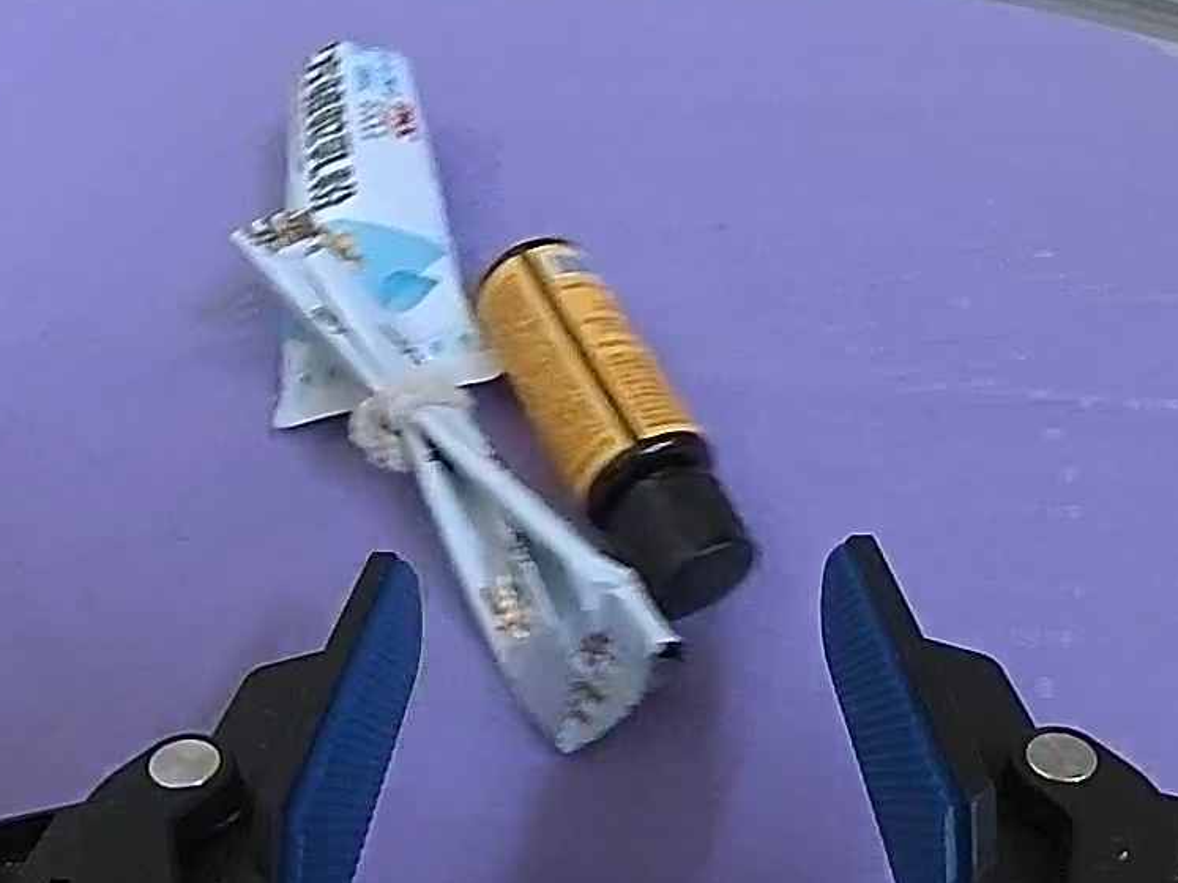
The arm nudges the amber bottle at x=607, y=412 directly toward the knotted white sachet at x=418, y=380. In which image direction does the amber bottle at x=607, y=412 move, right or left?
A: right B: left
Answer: B
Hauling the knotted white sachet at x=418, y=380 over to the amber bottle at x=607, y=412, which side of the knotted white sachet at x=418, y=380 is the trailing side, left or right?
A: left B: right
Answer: A
